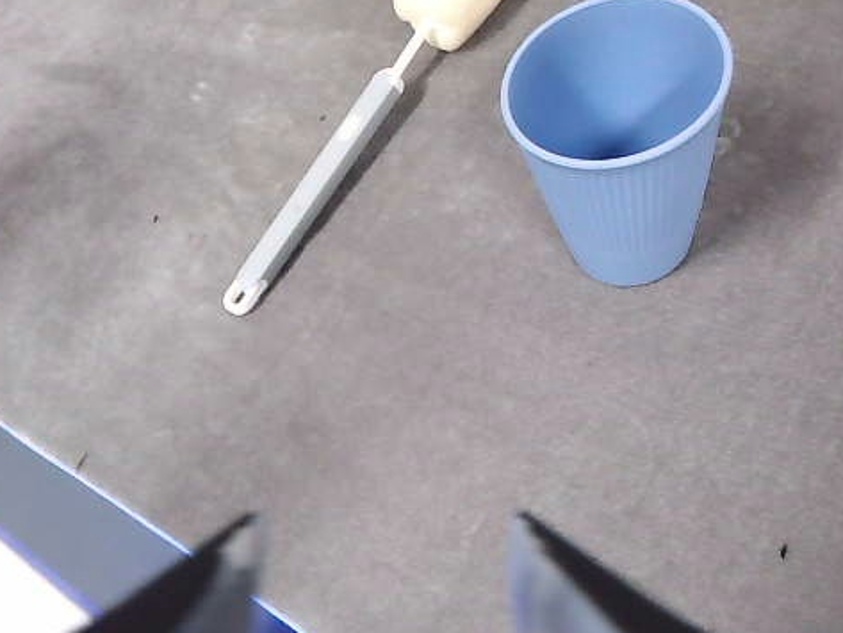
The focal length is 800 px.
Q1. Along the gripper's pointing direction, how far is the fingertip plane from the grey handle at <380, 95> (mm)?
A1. approximately 368 millimetres

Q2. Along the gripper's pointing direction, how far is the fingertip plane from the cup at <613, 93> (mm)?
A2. approximately 254 millimetres

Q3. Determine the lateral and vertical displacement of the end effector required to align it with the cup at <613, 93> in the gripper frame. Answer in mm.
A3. 98 millimetres to the right, 61 millimetres up

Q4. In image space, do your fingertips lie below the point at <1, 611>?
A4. no

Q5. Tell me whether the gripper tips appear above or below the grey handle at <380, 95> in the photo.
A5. below

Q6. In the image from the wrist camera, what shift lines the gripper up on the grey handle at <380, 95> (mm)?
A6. 4 millimetres to the left, 56 millimetres up

